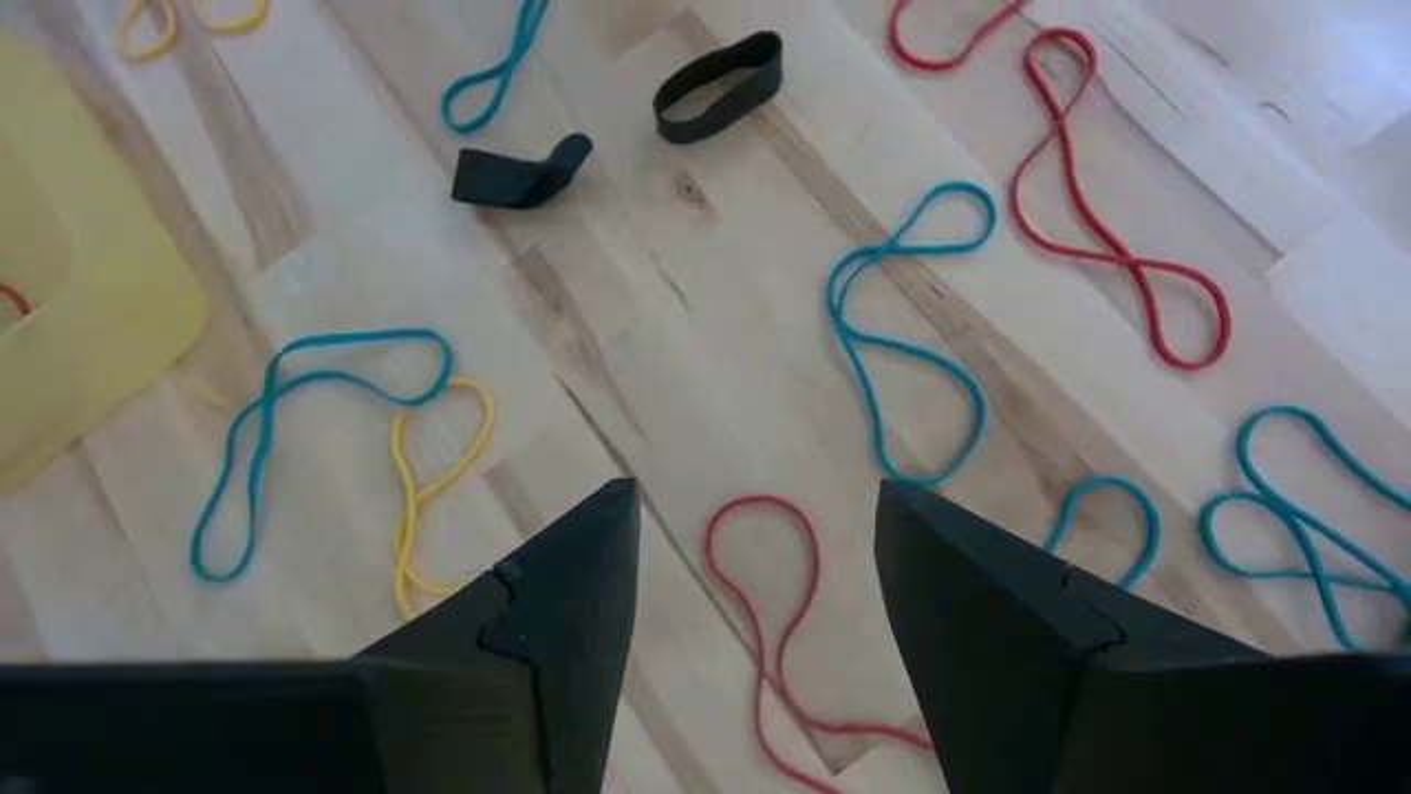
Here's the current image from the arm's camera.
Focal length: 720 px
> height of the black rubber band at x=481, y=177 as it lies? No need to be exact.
20 mm
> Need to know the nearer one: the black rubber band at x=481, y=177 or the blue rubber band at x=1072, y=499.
the blue rubber band
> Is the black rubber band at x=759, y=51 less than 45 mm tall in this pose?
yes
